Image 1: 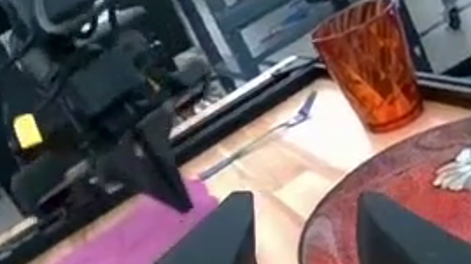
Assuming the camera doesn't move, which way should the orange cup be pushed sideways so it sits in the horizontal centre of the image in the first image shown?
left

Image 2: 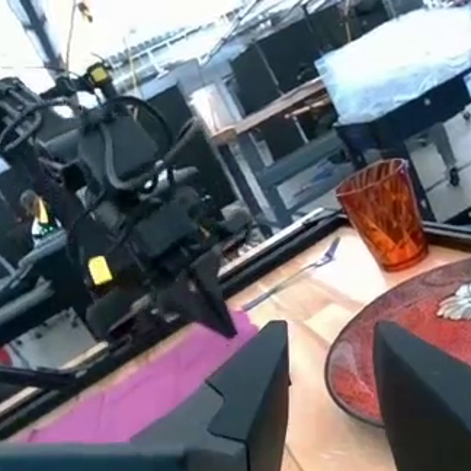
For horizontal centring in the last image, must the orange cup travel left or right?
left

